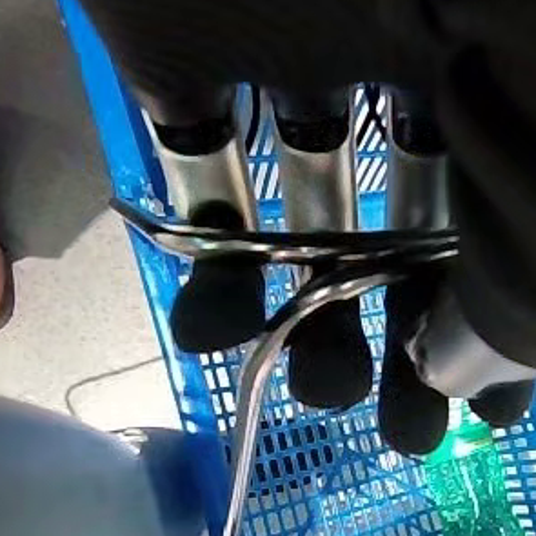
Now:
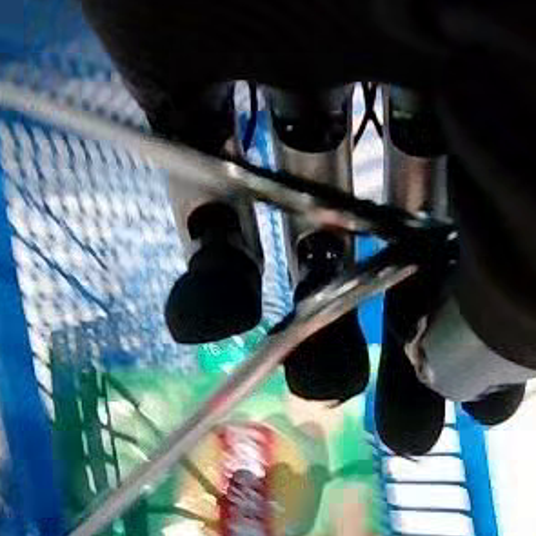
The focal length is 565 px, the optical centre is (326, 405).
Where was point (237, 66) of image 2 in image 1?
on the gripper
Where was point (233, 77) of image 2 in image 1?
on the gripper
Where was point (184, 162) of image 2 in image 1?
moved
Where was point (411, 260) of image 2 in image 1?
on the gripper
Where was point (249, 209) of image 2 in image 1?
on the gripper
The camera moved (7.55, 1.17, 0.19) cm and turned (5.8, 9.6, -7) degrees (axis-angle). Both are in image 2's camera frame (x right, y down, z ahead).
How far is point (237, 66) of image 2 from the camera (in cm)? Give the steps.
Same point in image 1: it moves with the camera, so can't triangulate
Estimated depth ≈ 7.6 cm
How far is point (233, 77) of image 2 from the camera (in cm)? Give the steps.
Same point in image 1: it moves with the camera, so can't triangulate
Estimated depth ≈ 8.0 cm
